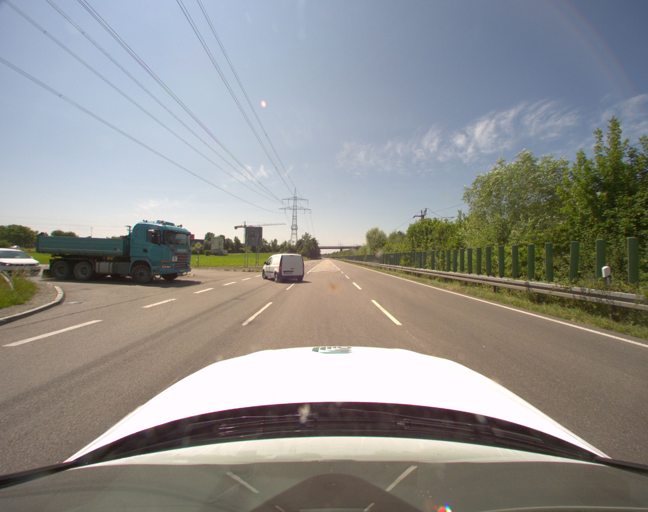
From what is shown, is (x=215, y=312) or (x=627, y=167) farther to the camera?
(x=627, y=167)

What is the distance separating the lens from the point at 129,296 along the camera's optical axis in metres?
9.52

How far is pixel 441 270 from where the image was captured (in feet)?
45.8

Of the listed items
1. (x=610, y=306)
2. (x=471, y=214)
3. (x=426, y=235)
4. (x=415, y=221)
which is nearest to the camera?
(x=610, y=306)

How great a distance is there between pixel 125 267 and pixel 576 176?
827 inches

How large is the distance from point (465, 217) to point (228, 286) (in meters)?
15.3

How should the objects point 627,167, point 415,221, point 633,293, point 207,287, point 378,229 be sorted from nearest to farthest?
point 633,293, point 627,167, point 207,287, point 415,221, point 378,229

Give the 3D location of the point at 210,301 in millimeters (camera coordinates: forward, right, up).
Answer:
(8370, -4068, -1610)

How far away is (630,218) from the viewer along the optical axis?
24.6 ft

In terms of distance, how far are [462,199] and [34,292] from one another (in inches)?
815

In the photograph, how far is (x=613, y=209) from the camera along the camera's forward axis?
313 inches

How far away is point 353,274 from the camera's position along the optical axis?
2151 cm

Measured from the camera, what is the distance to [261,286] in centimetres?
1272

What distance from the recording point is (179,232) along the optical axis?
46.5 feet

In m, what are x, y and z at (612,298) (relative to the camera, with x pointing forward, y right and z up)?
(5.49, 6.43, -0.97)

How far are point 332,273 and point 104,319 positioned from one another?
58.5 ft

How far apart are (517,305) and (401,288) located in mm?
4869

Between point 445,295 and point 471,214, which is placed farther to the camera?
point 471,214

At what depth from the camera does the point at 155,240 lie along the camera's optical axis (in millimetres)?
12996

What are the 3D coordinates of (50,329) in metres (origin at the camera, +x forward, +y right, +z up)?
(5.42, -6.22, -1.65)

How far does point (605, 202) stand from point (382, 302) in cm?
828

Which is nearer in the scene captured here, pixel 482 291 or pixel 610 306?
pixel 610 306

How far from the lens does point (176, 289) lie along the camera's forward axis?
11.9 metres
